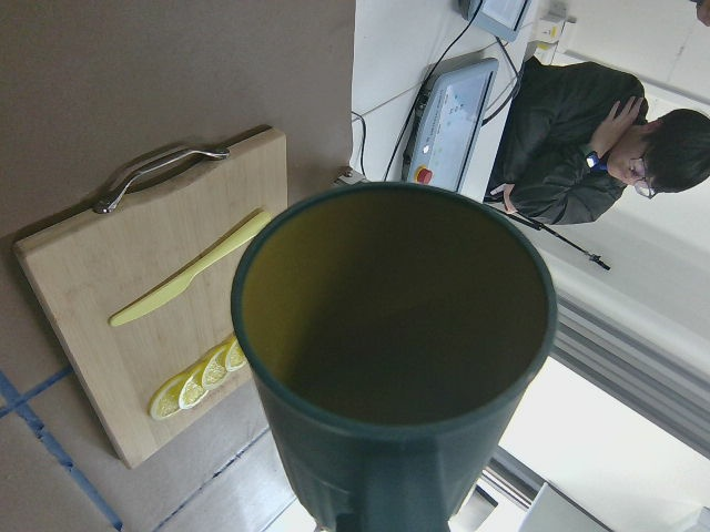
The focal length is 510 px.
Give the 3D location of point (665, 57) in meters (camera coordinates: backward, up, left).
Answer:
(-1.999, 0.824, -1.209)

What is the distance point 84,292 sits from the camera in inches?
15.70

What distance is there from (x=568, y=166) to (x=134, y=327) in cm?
128.9

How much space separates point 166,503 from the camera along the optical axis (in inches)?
27.48

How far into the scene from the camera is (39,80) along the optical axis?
310mm

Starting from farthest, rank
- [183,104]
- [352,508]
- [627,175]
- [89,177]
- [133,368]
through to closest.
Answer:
1. [627,175]
2. [133,368]
3. [183,104]
4. [89,177]
5. [352,508]

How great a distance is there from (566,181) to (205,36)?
1268 millimetres

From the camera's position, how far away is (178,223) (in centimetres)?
43.5

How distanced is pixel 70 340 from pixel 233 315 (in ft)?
1.159

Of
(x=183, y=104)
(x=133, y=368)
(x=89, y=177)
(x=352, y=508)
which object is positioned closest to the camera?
(x=352, y=508)

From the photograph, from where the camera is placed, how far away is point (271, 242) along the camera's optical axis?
0.468ft

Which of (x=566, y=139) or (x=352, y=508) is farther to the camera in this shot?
(x=566, y=139)

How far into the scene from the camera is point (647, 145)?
133.4 centimetres

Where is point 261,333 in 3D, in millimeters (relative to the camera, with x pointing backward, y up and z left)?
(-150, -19, 27)

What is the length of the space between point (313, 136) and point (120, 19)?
234 millimetres

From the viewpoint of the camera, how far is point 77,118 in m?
0.339

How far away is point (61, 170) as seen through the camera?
34.9cm

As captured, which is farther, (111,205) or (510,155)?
(510,155)

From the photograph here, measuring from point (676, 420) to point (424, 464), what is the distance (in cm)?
47.6

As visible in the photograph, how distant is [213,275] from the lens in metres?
0.502

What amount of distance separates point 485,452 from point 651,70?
7.903 feet

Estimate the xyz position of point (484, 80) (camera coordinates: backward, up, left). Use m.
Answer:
(-0.975, 0.356, -0.245)
